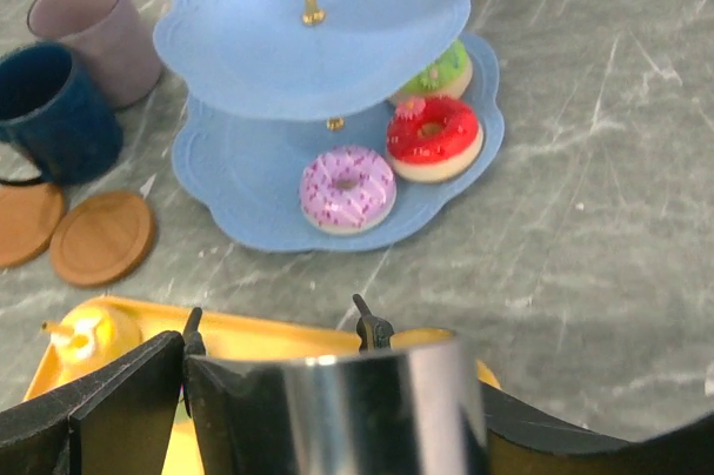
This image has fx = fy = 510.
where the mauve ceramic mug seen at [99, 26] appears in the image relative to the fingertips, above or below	above
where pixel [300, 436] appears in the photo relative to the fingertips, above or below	below
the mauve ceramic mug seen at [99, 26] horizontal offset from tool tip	left by 0.166 m
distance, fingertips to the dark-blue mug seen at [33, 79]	0.412 m
